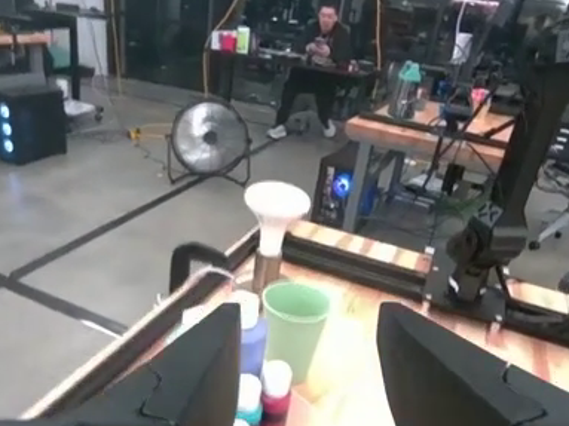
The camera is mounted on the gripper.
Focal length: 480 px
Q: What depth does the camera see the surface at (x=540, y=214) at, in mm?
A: 3633
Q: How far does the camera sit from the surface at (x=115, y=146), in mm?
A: 4096
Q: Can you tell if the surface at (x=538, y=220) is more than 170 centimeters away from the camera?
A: yes
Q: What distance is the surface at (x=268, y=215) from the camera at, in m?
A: 0.659
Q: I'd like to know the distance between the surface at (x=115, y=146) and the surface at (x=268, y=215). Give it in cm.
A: 376.4
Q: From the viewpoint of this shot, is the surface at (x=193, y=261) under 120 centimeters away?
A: yes
